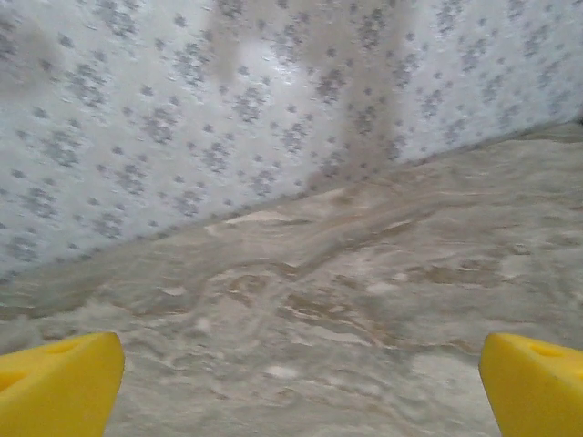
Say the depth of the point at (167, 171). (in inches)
19.4 inches

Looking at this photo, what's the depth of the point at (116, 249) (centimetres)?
52.6 centimetres

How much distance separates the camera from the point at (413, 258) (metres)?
0.473 metres

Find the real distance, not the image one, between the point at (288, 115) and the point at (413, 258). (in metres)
0.258 metres

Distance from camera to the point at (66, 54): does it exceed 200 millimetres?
Yes

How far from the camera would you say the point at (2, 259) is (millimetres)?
492 millimetres

